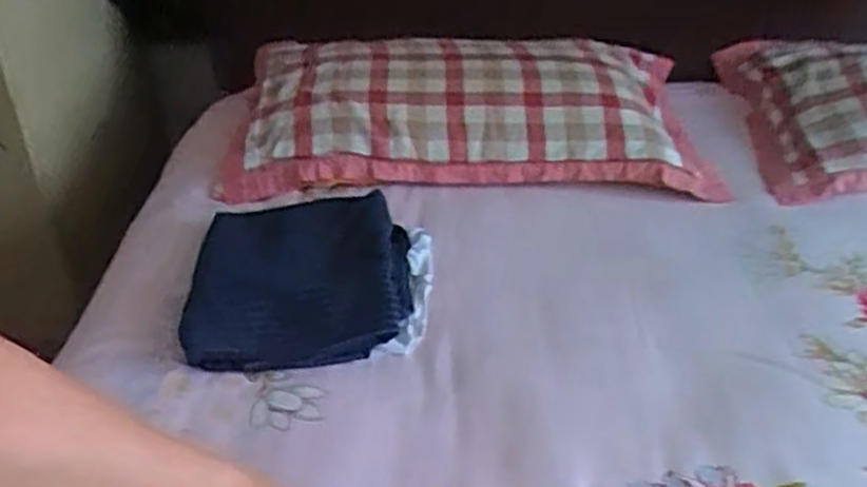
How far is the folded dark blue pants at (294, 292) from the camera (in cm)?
98.1
